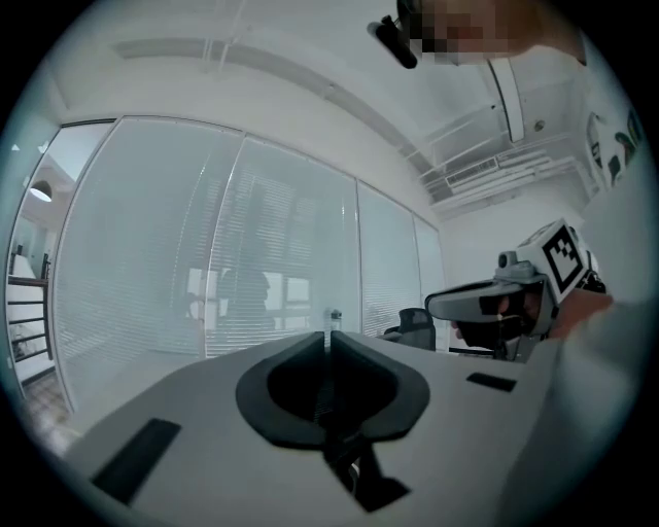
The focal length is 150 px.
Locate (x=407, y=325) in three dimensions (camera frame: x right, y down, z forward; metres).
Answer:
(0.539, 0.447, 0.961)

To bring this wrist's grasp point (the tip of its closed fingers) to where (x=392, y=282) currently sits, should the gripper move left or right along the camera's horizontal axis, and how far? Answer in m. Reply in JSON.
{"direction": "right", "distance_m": 0.636}

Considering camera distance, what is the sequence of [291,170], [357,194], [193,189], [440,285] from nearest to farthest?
[193,189] < [291,170] < [357,194] < [440,285]

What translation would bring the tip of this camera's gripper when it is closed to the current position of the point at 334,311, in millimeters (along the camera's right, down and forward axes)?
(28, 301, 952)

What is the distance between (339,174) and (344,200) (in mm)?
287

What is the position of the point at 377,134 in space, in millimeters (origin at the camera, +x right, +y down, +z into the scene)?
(776, -2044, 2028)

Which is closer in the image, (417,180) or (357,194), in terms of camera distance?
(357,194)

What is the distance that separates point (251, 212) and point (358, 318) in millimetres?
1079

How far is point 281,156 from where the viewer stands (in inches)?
41.89

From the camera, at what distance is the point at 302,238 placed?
3.404ft

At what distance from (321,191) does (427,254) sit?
6.081 ft

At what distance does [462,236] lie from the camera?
95.33 inches

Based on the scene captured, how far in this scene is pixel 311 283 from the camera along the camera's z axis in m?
1.015

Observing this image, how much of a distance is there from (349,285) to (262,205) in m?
0.846

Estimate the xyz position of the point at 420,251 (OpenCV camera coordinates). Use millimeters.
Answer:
(1278, -133, 1985)

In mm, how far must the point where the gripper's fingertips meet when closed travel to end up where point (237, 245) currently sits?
884

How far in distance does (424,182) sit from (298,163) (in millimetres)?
2806

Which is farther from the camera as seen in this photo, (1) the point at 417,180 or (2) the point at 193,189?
(1) the point at 417,180

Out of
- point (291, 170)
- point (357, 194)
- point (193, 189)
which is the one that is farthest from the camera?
point (357, 194)

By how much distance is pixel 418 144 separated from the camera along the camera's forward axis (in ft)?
6.317

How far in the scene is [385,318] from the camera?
4.406 ft

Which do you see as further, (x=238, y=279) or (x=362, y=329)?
(x=362, y=329)

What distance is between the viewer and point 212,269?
28.03 inches

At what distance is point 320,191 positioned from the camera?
120.5 cm

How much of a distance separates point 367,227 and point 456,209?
259.1 cm

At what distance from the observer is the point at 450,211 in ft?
8.671

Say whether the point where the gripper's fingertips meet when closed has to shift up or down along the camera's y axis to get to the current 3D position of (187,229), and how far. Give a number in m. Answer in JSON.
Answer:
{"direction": "up", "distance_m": 0.228}
